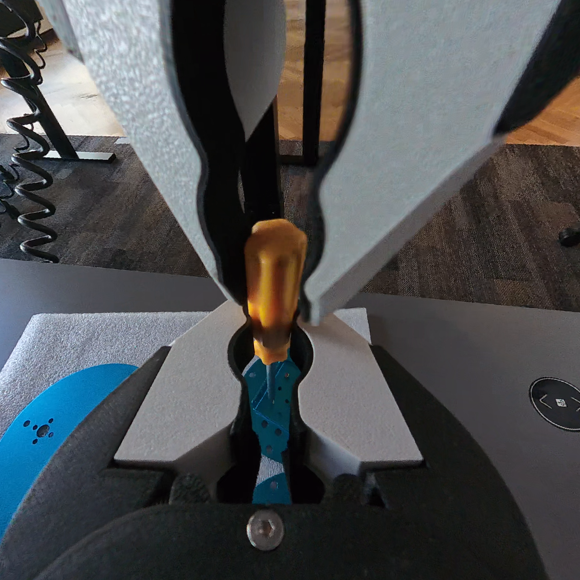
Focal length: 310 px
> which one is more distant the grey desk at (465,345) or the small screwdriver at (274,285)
grey desk
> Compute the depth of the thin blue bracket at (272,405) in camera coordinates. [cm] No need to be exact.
20
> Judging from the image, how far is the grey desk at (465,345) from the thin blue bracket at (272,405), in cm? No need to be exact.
15
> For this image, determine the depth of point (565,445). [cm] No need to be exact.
18
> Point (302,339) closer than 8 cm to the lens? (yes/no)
no
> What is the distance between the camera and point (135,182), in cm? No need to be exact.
167
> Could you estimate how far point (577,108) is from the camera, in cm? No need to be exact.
201
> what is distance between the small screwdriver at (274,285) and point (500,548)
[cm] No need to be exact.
7
